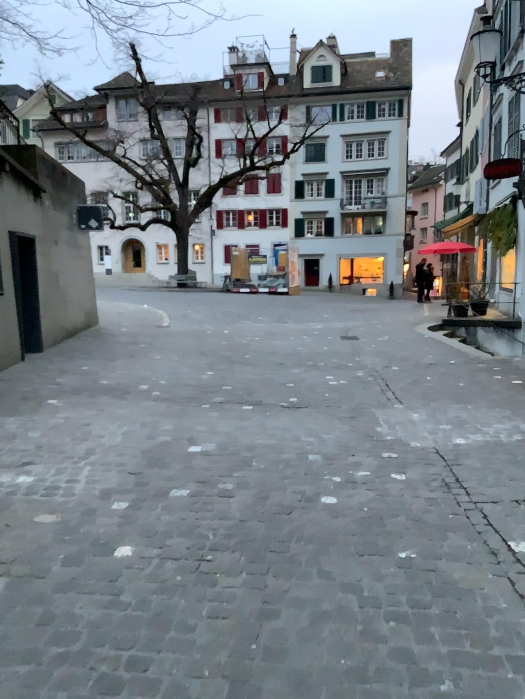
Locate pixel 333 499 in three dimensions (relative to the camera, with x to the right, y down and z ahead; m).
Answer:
(0.42, 0.92, 3.40)

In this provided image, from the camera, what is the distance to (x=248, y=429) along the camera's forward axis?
4836 millimetres

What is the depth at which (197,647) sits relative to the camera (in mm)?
2041

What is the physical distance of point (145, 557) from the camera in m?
2.66

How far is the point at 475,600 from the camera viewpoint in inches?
93.1

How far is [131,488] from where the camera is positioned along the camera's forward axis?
3.48 metres

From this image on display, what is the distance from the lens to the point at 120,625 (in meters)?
2.15

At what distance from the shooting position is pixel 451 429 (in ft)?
16.2

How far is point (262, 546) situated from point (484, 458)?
212 centimetres

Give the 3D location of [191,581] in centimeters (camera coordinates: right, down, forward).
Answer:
(-30, 101, 246)

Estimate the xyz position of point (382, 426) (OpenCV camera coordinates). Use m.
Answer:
(1.04, 0.72, 4.99)

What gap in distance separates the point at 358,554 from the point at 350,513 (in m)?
0.48

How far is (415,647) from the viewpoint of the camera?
2064 mm

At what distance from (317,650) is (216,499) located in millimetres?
1403

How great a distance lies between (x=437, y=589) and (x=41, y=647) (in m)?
1.55

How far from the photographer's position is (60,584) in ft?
7.92

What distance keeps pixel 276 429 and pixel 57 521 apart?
2.19 m
